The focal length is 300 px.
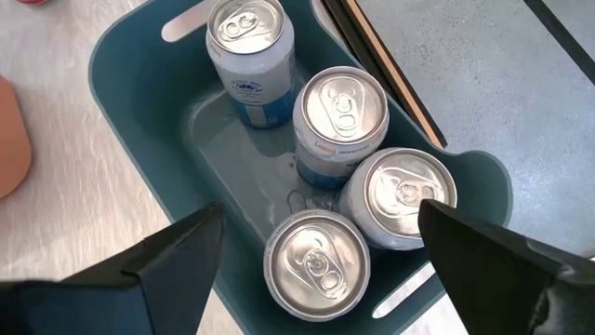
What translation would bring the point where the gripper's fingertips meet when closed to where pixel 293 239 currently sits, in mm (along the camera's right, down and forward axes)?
(-13, 23, 70)

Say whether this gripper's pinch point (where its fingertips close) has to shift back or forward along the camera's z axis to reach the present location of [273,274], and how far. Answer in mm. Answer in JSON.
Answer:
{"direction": "forward", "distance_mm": 66}

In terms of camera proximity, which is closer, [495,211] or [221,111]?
[495,211]

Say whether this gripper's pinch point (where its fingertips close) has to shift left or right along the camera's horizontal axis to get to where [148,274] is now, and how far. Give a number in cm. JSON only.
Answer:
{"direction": "left", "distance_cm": 4.1}

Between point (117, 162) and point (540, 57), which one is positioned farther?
point (540, 57)

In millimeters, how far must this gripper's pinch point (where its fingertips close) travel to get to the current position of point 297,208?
198

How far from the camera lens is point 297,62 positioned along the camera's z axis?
1.087ft

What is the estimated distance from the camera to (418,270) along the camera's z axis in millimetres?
207

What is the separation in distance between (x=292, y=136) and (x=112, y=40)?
17.8cm

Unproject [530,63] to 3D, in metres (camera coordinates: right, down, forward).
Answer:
(1.034, -0.468, 1.327)

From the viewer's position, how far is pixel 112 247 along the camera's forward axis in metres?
0.301

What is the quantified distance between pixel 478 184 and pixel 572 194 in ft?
4.489

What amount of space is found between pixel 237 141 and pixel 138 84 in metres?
0.109

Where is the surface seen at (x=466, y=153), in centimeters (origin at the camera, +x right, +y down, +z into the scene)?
(12.0, -1.1, 21.4)

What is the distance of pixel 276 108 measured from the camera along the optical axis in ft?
0.921

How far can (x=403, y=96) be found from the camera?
32.6 centimetres

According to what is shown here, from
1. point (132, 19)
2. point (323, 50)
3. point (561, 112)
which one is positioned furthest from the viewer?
point (561, 112)

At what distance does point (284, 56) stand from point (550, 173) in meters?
1.421

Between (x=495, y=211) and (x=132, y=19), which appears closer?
(x=495, y=211)

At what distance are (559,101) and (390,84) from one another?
4.596 ft

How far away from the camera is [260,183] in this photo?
313 mm

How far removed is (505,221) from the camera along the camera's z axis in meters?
0.182

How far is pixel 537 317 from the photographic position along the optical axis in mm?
62

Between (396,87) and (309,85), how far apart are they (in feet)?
0.536

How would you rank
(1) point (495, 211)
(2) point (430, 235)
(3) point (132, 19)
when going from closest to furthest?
(2) point (430, 235)
(1) point (495, 211)
(3) point (132, 19)

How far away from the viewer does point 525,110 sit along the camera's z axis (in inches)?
49.97

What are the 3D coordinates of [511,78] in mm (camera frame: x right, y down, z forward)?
(938, -396, 1309)
